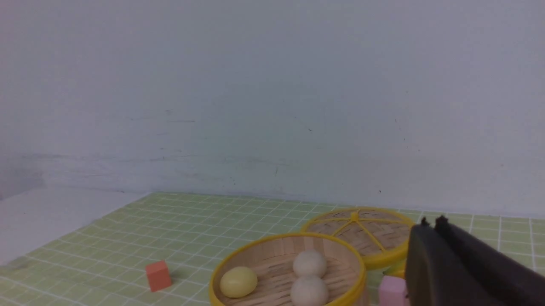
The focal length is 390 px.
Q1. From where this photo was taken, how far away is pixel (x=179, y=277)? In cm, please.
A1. 71.6

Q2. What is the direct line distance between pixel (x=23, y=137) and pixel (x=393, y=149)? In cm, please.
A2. 131.5

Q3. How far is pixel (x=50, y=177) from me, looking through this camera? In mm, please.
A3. 1422

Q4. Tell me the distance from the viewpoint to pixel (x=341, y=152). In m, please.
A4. 0.878

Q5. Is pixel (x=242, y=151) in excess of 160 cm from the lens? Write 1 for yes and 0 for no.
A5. 0

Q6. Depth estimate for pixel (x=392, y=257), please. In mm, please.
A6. 641

